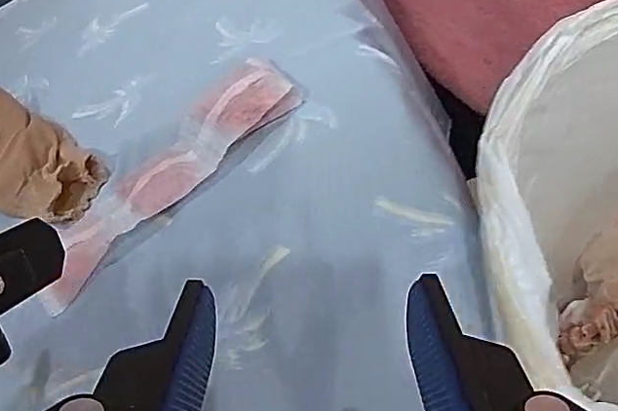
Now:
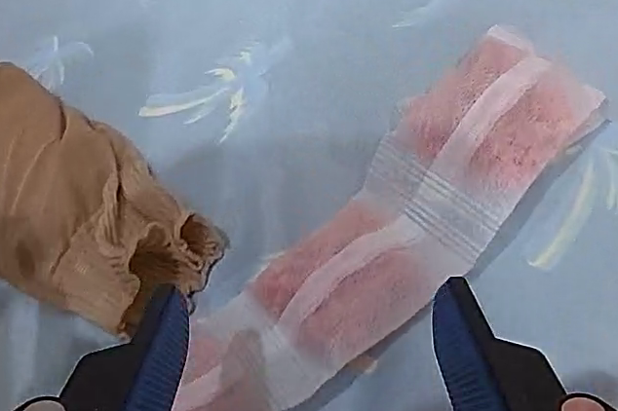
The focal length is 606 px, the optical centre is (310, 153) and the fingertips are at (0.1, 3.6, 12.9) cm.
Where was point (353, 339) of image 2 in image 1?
[155, 204]
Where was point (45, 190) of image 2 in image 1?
[15, 154]
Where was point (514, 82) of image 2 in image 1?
[245, 81]
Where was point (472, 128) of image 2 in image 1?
[220, 104]
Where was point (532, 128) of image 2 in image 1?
[249, 102]
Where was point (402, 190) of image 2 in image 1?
[192, 138]
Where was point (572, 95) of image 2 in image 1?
[274, 86]
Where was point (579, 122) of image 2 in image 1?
[277, 99]
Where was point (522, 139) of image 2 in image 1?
[243, 107]
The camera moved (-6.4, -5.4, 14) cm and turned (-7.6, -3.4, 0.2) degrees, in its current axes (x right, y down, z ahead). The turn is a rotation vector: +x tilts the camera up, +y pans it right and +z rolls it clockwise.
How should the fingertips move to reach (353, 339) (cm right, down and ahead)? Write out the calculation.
Same point in image 1: (155, 204)
Lens distortion: small
With the camera's turn undone = (155, 204) rotated by (7.6, 3.4, -0.2) degrees = (193, 124)
Disparity in y = 124 - 339 = -215 px
Pixels from centre = 124 - 153 = -29 px
Depth = (focal length * move down - pixels from centre * move ahead) / disparity = (606 * (-5.4) - (-29) * 14) / (-215) = (-3272.4 - (-406)) / (-215) = -2866.4 / (-215) = 13.3 cm
Right of the camera = (x - centre x) * depth / focal length = (353 - 310) * 13.3 / 606 = 0.9 cm
Down from the camera = (y - centre y) * depth / focal length = (339 - 153) * 13.3 / 606 = 4.1 cm
From the fingertips = (right, down, depth) - fingertips = (0.9, 4.1, 13.3) - (0.1, 3.6, 12.9) = (0.8, 0.5, 0.4) cm
If I closed now, would that point be between the fingertips? yes
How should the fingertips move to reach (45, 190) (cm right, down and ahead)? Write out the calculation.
Same point in image 1: (15, 154)
Lens distortion: significant, but it mostly cancels in the depth
With the camera's turn undone = (15, 154) rotated by (7.6, 3.4, -0.2) degrees = (56, 75)
Disparity in y = 75 - 190 = -115 px
Pixels from centre = 75 - 153 = -78 px
Depth = (focal length * move down - pixels from centre * move ahead) / disparity = (606 * (-5.4) - (-78) * 14) / (-115) = (-3272.4 - (-1092)) / (-115) = -2180.4 / (-115) = 19.0 cm
Right of the camera ~ -8.9 cm
Down from the camera ~ 1.2 cm
From the fingertips = (right, down, depth) - fingertips = (-8.9, 1.2, 19.0) - (0.1, 3.6, 12.9) = (-9.0, -2.4, 6.1) cm
If I closed now, would that point be between the fingertips? no
